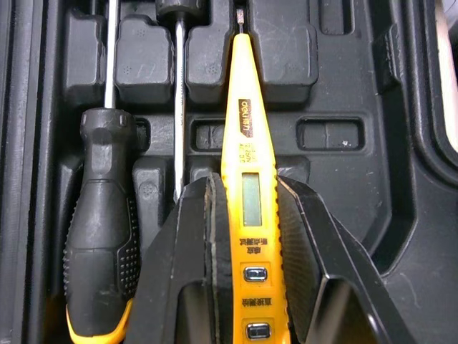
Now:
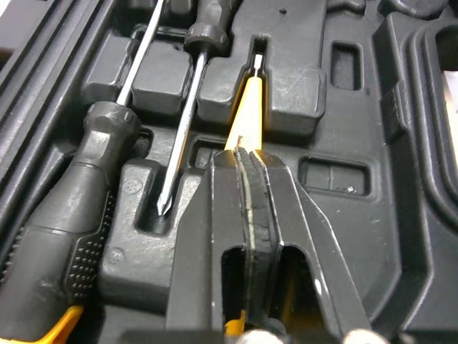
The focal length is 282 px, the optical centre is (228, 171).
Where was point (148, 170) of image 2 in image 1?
[157, 171]
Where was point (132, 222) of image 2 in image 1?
[157, 223]
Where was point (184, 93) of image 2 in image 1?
[171, 78]
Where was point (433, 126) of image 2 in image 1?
[425, 79]
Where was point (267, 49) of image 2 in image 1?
[249, 5]
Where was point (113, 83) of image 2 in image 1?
[94, 81]
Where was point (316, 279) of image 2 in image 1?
moved
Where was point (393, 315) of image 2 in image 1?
[387, 256]
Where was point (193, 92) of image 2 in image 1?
[180, 74]
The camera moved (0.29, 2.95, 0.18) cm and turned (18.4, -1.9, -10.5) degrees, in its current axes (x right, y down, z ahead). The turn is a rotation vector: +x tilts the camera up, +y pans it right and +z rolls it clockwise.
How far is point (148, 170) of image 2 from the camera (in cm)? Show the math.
Same point in image 1: (157, 171)
Lens distortion: small
Corrected for the turn = (157, 171) rotated by (-18.4, 1.9, 10.5) degrees = (157, 251)
Parallax in y = 251 - 170 = 81 px
Pixels from centre = 251 - 171 = 80 px
Depth = (focal length * move down - pixels from centre * move ahead) / parallax = (282 * 2.95 - 80 * 0.18) / 81 = (831.9 - 14.4) / 81 = 817.5 / 81 = 10.1 cm
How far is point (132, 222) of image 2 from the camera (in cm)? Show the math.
Same point in image 1: (157, 223)
Lens distortion: small
Corrected for the turn = (157, 223) rotated by (-18.4, 1.9, 10.5) degrees = (141, 309)
Parallax in y = 309 - 222 = 87 px
Pixels from centre = 309 - 171 = 138 px
Depth = (focal length * move down - pixels from centre * move ahead) / parallax = (282 * 2.95 - 138 * 0.18) / 87 = (831.9 - 24.84) / 87 = 807.06 / 87 = 9.3 cm
